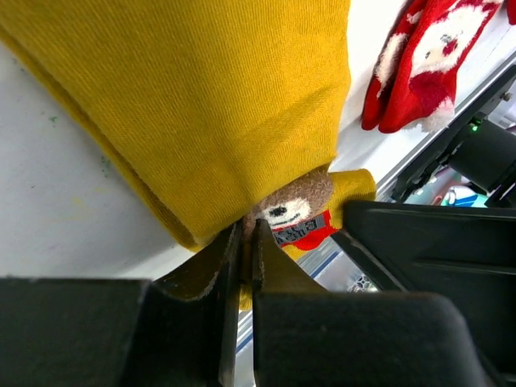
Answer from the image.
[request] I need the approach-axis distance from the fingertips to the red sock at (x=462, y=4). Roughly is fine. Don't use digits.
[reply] Seven centimetres.
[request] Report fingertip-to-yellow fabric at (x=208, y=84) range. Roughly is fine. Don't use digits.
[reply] Eight centimetres.
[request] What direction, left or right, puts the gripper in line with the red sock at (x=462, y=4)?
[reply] Right.
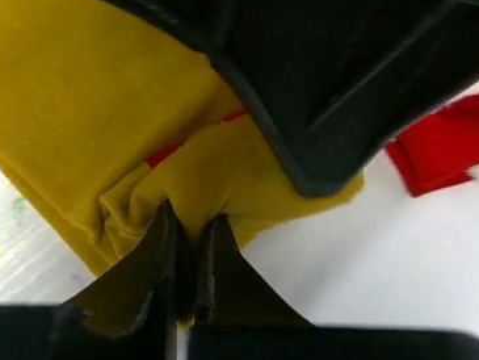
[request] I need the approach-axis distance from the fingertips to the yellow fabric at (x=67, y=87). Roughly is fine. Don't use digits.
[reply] Three centimetres.
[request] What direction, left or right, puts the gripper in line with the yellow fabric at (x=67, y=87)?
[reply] Left.
